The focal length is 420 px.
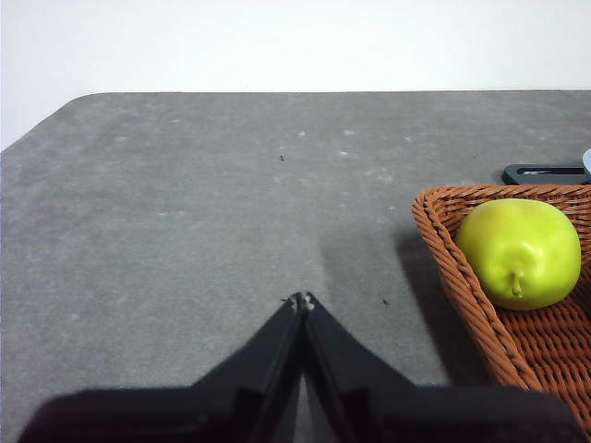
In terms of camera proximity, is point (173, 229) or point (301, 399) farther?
point (173, 229)

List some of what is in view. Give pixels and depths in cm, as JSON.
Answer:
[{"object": "green pear", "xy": [521, 253], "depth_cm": 23.7}, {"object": "brown wicker basket", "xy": [463, 268], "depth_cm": 24.4}]

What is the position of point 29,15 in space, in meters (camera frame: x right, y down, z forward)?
(-0.412, -0.312, 0.629)

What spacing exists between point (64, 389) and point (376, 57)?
0.650 metres

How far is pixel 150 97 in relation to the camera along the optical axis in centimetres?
69.0

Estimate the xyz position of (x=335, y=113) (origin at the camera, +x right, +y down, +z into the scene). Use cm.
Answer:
(5.0, -16.4, 63.7)

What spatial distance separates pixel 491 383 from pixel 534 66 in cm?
67.8

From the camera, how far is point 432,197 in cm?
30.4

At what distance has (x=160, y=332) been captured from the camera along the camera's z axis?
276mm

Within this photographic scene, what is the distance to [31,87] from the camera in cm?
68.6

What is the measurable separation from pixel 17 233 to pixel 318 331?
14.37 inches

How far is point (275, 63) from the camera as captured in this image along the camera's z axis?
0.697 m

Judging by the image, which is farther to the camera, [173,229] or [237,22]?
[237,22]

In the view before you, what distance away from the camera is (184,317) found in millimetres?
287

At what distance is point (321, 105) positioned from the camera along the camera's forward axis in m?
0.670

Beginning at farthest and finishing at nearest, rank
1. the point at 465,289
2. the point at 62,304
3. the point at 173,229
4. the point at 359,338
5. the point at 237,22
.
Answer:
1. the point at 237,22
2. the point at 173,229
3. the point at 62,304
4. the point at 359,338
5. the point at 465,289

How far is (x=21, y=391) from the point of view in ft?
0.779

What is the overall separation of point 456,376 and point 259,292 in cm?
14.3
